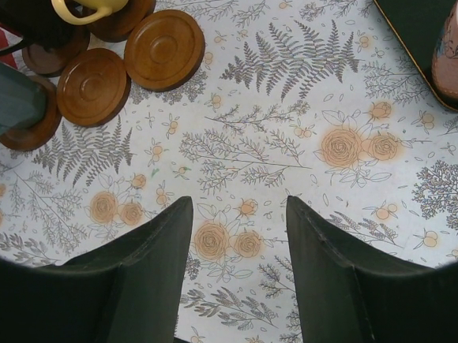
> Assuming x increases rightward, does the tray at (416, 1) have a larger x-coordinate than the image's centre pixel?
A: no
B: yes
B
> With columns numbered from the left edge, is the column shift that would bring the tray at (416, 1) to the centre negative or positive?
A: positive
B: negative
B
